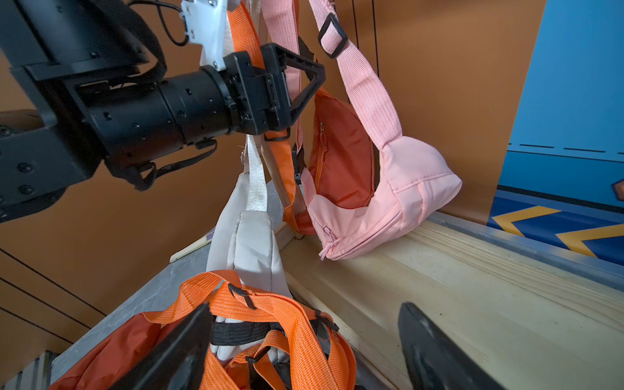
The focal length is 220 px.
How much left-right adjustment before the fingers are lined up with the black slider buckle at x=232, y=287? From here, 8.5 centimeters left.
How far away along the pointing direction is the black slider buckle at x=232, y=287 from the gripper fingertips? Roughly 11.5 centimeters.
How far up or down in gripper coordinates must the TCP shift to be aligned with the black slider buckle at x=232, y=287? You'd move 11.7 centimeters down.
